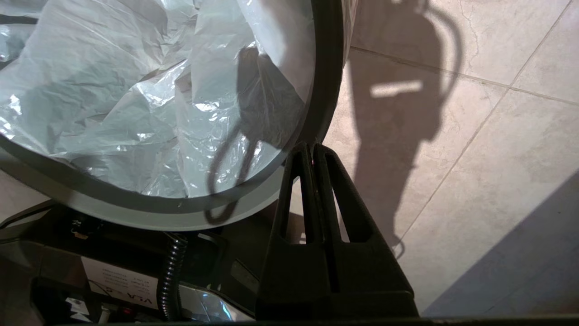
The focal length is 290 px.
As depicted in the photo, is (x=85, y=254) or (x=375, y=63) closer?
(x=85, y=254)

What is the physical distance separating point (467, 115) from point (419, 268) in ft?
1.276

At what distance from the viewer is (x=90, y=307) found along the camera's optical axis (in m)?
0.449

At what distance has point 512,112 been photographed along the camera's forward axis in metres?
0.407

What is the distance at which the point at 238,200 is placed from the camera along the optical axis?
18.6 centimetres

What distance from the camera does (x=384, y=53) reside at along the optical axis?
38.5 cm

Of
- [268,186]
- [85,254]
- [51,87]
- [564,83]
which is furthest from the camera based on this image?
[564,83]

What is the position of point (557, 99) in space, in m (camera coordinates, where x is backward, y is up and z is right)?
(-0.387, 0.086, 0.357)

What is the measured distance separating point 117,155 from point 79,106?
43mm

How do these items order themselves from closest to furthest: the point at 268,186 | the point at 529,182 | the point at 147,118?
the point at 268,186 < the point at 147,118 < the point at 529,182

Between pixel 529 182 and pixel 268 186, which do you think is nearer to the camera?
pixel 268 186

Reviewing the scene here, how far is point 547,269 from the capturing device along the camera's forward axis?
594 mm

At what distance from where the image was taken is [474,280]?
654 millimetres

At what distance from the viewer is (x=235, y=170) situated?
0.192 m

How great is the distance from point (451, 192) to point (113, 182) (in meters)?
0.509

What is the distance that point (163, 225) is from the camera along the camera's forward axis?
0.214 m

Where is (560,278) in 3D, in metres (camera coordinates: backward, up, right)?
(-0.606, -0.239, 0.563)

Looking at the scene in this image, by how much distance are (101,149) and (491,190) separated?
0.564m

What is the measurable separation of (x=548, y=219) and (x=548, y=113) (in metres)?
0.229

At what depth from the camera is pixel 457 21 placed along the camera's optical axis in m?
0.349

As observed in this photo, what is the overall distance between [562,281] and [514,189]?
1.021 feet

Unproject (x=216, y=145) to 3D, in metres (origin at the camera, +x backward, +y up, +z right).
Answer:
(-0.192, 0.012, -0.049)

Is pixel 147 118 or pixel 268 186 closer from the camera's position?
pixel 268 186
